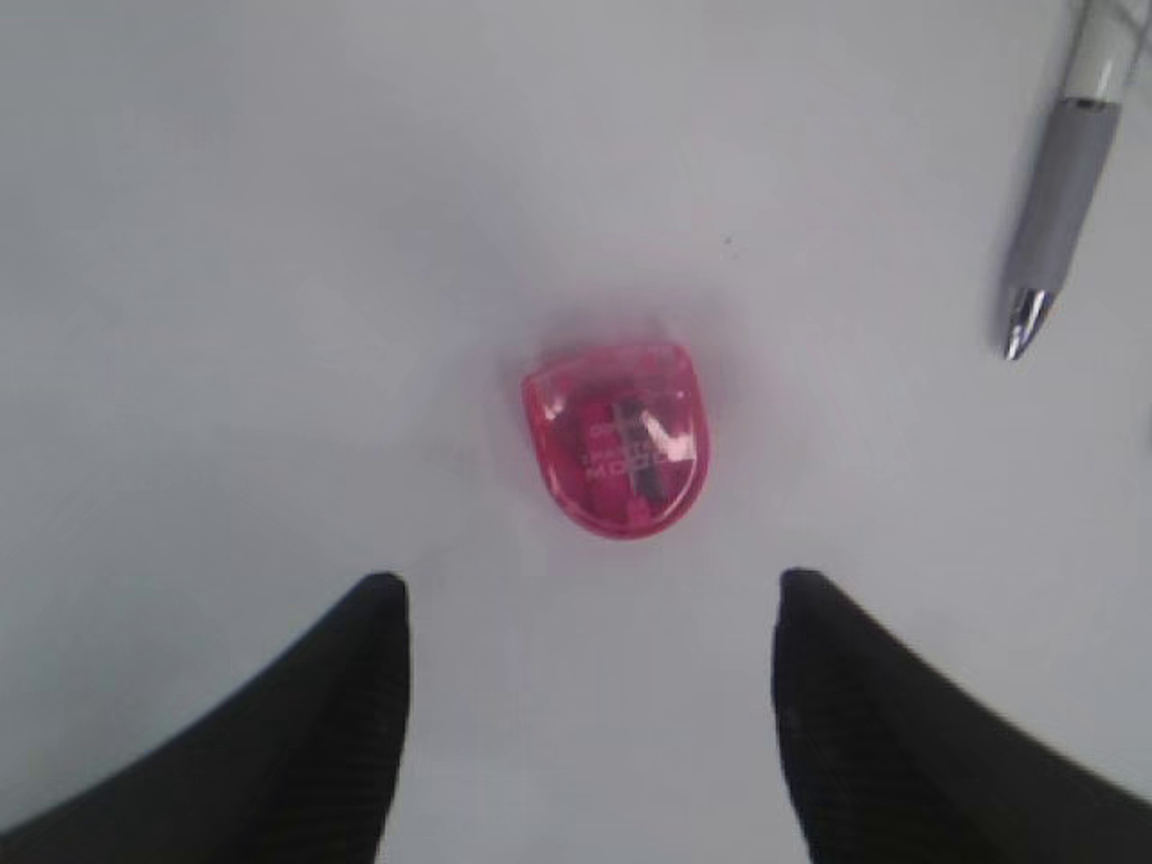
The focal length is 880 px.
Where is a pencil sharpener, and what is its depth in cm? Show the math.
Location: (618, 423)
Endpoints: (601, 348), (643, 536)
Apparent span = √((643 − 601)² + (536 − 348)²) = 193 px
Real span ≈ 4.1 cm
Depth = focal length × real span ÷ apparent span = 880 × 4.1 ÷ 193 = 18.7 cm
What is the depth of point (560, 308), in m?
0.191
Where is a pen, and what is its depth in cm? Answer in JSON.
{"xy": [1086, 116], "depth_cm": 18.2}
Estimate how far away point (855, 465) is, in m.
0.207
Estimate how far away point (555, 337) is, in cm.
19.3
